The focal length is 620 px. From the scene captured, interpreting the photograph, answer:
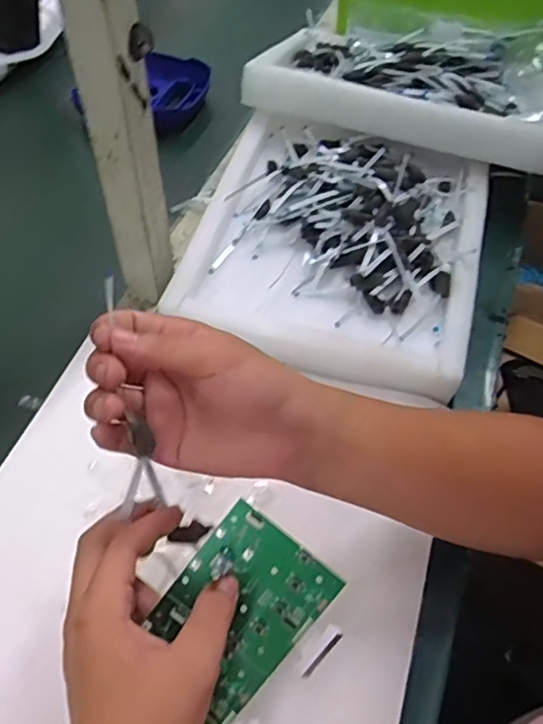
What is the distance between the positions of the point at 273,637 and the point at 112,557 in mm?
107

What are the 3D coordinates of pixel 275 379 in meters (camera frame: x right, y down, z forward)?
(0.002, 0.010, 0.359)

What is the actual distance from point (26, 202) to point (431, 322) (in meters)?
0.539

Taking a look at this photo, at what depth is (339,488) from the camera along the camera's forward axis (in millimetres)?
398

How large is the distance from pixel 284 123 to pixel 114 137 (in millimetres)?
289

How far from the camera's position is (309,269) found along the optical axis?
0.629 metres

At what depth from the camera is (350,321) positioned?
1.968ft

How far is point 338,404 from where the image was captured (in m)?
0.387

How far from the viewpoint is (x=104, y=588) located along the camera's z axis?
33.0cm

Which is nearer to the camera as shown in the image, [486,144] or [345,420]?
[345,420]

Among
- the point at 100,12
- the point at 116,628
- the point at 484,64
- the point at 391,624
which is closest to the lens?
the point at 116,628

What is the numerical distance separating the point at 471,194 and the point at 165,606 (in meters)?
0.530

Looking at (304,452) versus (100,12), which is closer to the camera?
(304,452)

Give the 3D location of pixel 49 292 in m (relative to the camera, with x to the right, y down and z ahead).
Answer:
(-0.298, -0.094, 0.817)

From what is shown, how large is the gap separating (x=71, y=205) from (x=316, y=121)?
1.092 feet

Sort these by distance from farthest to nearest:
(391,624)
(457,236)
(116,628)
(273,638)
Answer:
1. (457,236)
2. (391,624)
3. (273,638)
4. (116,628)

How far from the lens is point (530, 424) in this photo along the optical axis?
45.1 centimetres

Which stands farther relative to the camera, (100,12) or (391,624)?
(391,624)

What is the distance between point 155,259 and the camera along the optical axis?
0.605 meters

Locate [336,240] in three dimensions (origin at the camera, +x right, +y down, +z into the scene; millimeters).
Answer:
(67, -126, 640)

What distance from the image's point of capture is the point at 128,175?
0.522 metres

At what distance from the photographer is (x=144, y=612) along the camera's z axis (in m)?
0.376

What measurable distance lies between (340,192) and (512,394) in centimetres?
28.0
